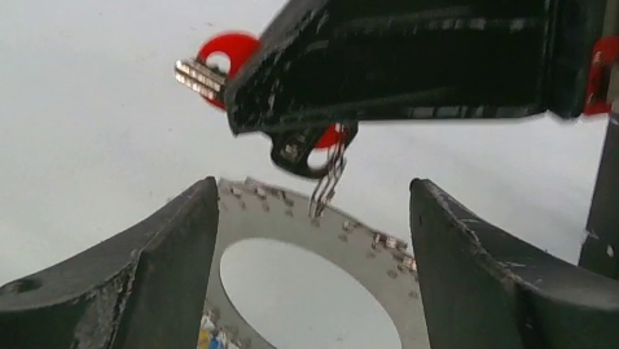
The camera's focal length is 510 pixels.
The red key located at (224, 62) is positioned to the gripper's left.
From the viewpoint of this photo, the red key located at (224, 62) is 0.135 m away.
